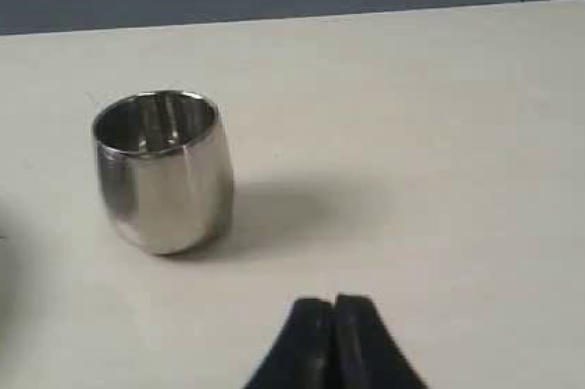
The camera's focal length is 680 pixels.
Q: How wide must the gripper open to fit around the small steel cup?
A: 6.8 cm
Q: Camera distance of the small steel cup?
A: 36.5 cm
